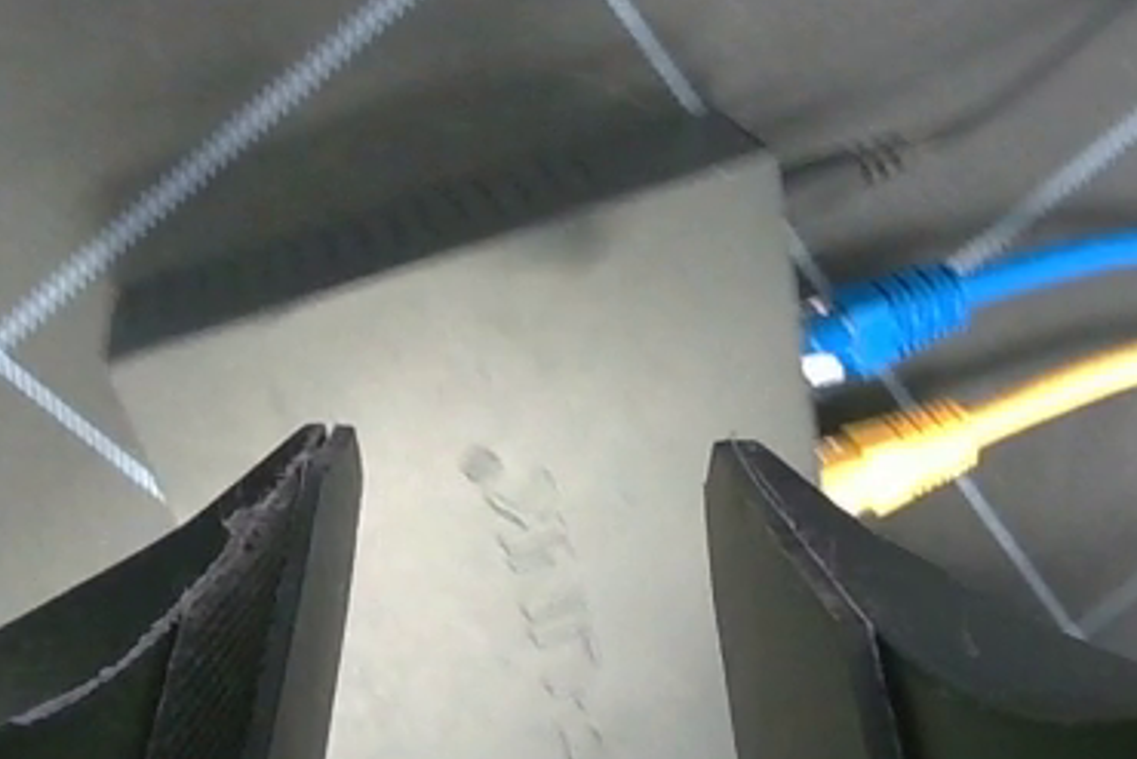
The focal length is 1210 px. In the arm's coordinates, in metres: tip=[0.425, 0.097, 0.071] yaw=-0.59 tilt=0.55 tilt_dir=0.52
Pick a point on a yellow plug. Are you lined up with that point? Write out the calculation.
Yellow plug: at (877, 465)
Spot straight below the gripper: (475, 367)
Gap right in the image ≈ 0.076 m
Gap up in the image ≈ -0.032 m
Image right, in the arm's axes = (cos(yaw), sin(yaw)) = (cos(-0.59), sin(-0.59)) = (0.831, -0.556)
Image up, in the arm's axes = (-sin(yaw), cos(yaw)) = (0.556, 0.831)
Move = gap right × image right + gap up × image up = 0.076 × (0.831, -0.556) + (-0.032) × (0.556, 0.831) = (0.045, -0.069) m
New position = tip + move = (0.425, 0.097) + (0.045, -0.069) = (0.470, 0.028) m
Distance to move = √(0.045² + (-0.069)²) = 0.082 m
Lined up (within 0.02 m)? 0.082 ≥ 0.02, so no
